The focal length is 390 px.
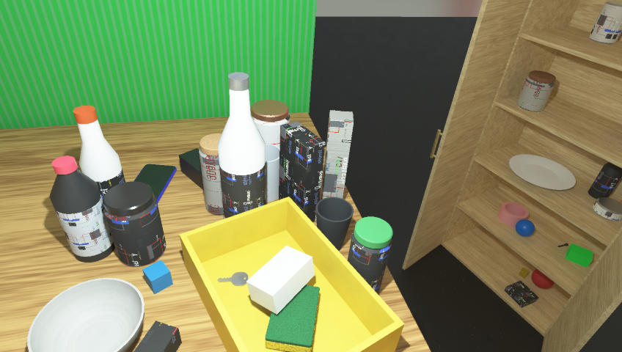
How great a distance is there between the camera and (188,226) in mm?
737

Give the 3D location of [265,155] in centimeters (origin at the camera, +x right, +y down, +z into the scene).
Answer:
(-9.4, -4.4, 81.7)

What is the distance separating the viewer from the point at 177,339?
0.53 m

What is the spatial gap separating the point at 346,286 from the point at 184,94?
0.72 metres

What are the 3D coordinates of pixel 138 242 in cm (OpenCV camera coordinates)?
(-27.4, 10.5, 61.9)

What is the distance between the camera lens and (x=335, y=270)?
0.62m

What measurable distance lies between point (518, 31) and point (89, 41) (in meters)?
1.22

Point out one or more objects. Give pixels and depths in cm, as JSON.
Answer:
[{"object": "key", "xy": [236, 279], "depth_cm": 63.7}, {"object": "jar", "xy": [370, 249], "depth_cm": 56.0}, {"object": "sponge", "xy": [294, 323], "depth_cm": 55.3}, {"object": "box", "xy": [301, 166], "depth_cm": 68.7}]

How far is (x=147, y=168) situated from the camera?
2.831 ft

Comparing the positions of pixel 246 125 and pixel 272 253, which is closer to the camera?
pixel 246 125

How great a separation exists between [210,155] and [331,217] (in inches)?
9.56

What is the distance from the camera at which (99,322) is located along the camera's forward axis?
1.844 ft

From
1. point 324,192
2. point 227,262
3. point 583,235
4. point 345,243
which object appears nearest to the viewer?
point 227,262

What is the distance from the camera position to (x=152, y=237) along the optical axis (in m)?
0.63

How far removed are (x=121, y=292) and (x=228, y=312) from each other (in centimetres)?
15.9

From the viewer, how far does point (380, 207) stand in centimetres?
197.7

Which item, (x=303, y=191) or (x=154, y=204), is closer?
(x=154, y=204)

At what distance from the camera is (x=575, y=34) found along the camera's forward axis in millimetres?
1261
